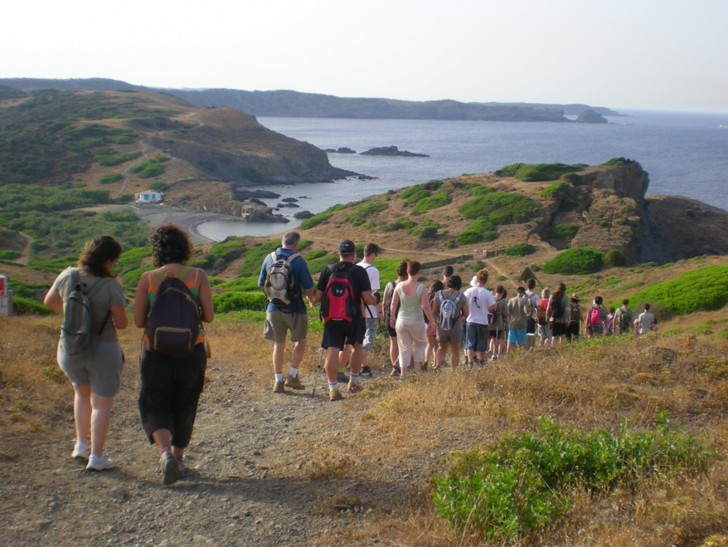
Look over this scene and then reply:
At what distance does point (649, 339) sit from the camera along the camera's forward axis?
978cm

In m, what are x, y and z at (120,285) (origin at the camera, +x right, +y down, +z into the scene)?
(-1.68, 0.09, 4.66)

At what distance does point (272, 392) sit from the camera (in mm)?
7386

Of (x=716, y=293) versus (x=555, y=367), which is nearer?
(x=555, y=367)

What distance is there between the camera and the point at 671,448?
4.20 meters

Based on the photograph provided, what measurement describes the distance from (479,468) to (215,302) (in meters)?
19.3

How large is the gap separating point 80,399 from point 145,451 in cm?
83

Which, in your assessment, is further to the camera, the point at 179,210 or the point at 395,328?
the point at 179,210

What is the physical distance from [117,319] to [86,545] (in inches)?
57.4

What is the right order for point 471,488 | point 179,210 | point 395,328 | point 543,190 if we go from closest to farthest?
point 471,488 < point 395,328 < point 543,190 < point 179,210

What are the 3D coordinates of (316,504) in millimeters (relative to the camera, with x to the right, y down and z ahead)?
(-305, 1479, 4316)

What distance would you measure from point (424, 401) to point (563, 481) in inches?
85.8

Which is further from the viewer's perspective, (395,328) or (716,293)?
(716,293)

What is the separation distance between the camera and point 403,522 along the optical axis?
3958 millimetres

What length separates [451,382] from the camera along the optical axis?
671 centimetres

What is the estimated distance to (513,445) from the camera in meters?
4.48

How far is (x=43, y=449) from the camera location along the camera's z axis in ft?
16.7

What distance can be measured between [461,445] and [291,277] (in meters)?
2.41

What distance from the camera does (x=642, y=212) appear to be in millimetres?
46537

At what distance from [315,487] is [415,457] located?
0.82 meters

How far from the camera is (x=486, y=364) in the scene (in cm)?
840

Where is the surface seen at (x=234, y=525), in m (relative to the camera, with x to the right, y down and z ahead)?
(-0.78, 1.52, 4.08)

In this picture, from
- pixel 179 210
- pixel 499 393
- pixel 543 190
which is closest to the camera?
pixel 499 393
